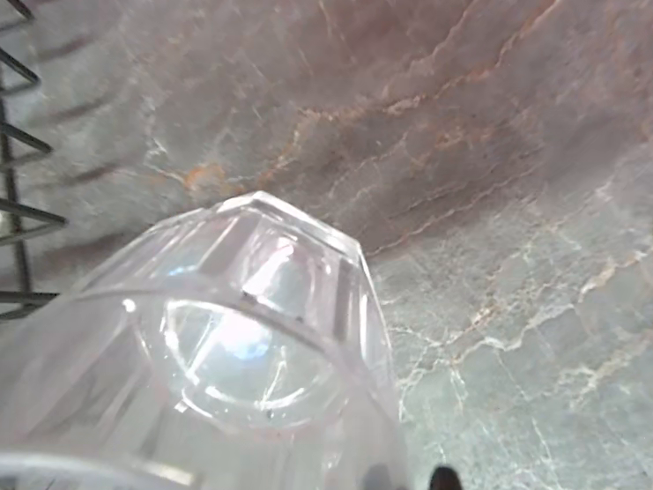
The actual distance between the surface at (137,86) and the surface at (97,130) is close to 2.4 centimeters.
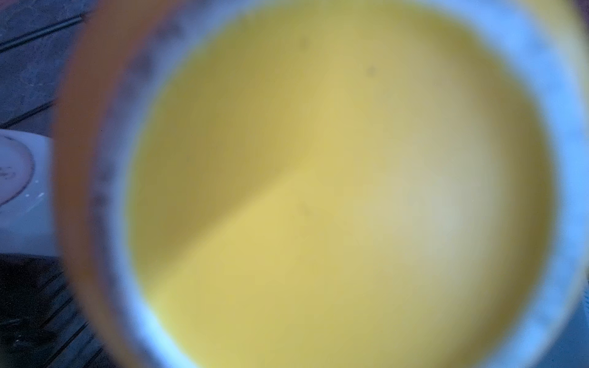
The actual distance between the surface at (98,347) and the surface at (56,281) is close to 7.6 centimeters.
